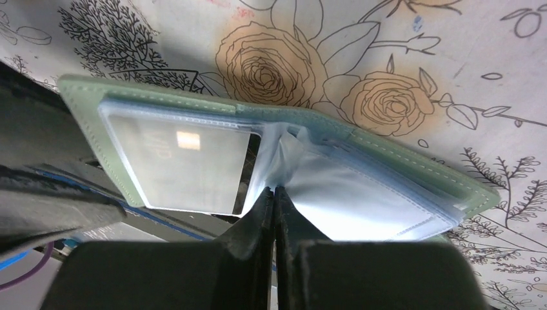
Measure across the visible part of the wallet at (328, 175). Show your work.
Physical size ~ 16.0 cm
Edge pixels: (84, 134), (495, 204)
Size in pixels = sqrt((495 - 84)**2 + (204 - 134)**2) = 417 px
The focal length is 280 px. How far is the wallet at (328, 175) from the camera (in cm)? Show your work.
Depth = focal length * physical size / size in pixels = 280 * 16.0 / 417 = 10.7 cm
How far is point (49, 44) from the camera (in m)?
0.124
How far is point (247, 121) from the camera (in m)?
0.101
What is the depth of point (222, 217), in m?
0.212
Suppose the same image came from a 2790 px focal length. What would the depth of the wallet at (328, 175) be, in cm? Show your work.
Depth = focal length * physical size / size in pixels = 2790 * 16.0 / 417 = 107.1 cm
